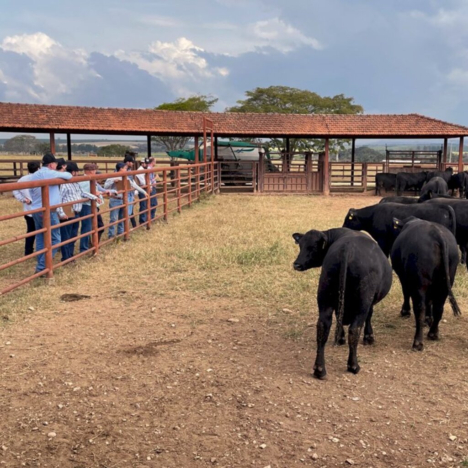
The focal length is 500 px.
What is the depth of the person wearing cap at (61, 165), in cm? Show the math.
Edges: (61, 157), (61, 172)
Physical size: about 21.4 cm
Apparent size = 172 - 157 = 15 px
Distance = focal length * physical size / apparent size = 500 * 21.4 / 15 = 713.3 cm
